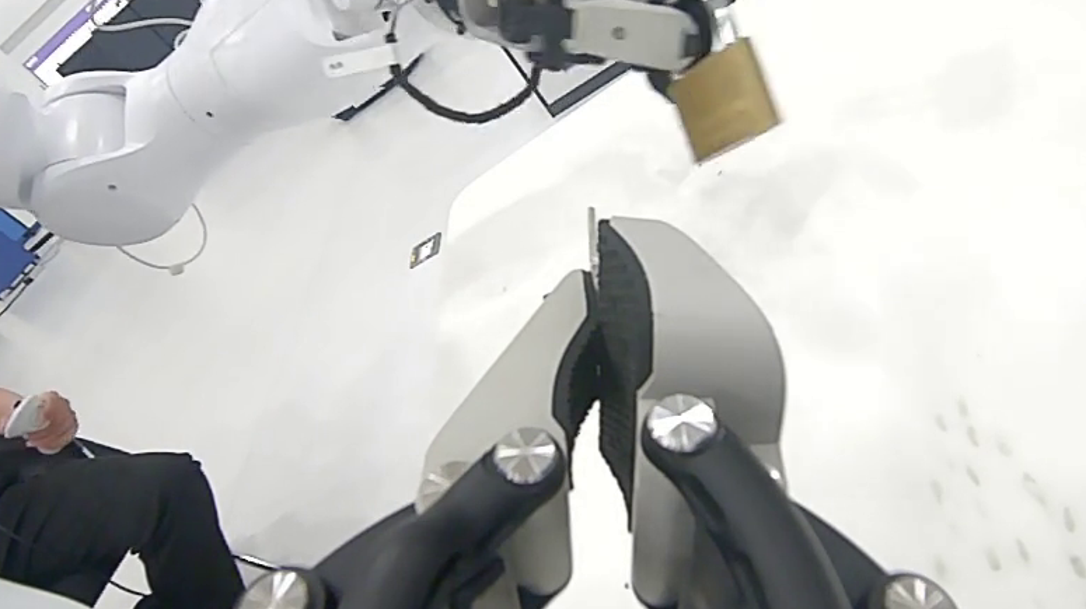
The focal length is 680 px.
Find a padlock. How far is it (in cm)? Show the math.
Pixel: (723, 100)
Edges: (679, 119), (764, 78)
Size in pixels = sqrt((764 - 679)^2 + (119 - 78)^2) = 94 px
Physical size ≈ 3.4 cm
Depth = focal length * physical size / size in pixels = 680 * 3.4 / 94 = 24.6 cm
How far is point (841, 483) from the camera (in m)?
0.267
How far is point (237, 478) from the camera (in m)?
2.144
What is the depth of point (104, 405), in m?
3.194
